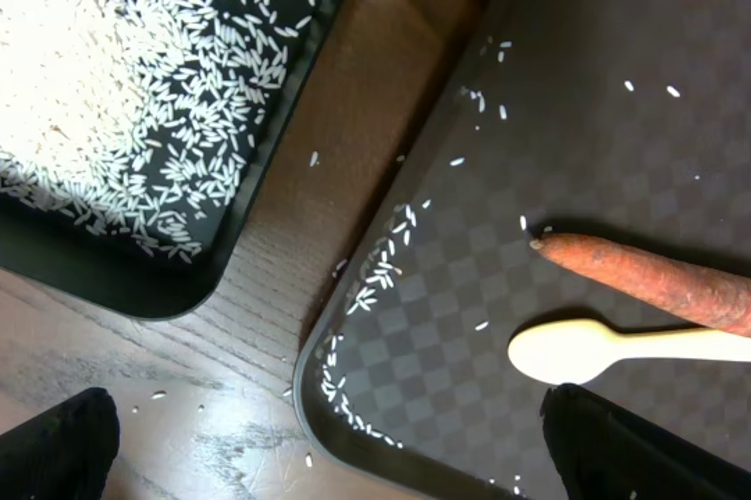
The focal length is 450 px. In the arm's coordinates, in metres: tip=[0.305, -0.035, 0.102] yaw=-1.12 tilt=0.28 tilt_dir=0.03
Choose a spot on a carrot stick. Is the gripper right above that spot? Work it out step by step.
Carrot stick: at (718, 299)
Where the gripper would land: (297, 276)
Offset right in the picture ≈ 0.196 m
Offset up in the picture ≈ -0.009 m
Picture right, in the arm's axes = (cos(yaw), sin(yaw)) = (cos(-1.12), sin(-1.12)) = (0.436, -0.900)
Picture up, in the arm's axes = (-sin(yaw), cos(yaw)) = (0.900, 0.436)
Move = offset right · picture right + offset up · picture up = 0.196 · (0.436, -0.900) + (-0.009) · (0.900, 0.436) = (0.077, -0.180) m
Goal = tip + move = (0.305, -0.035) + (0.077, -0.180) = (0.382, -0.215) m
Length of the move = √(0.077² + (-0.180)²) = 0.196 m
Lined up (within 0.02 m)? 0.196 ≥ 0.02, so no
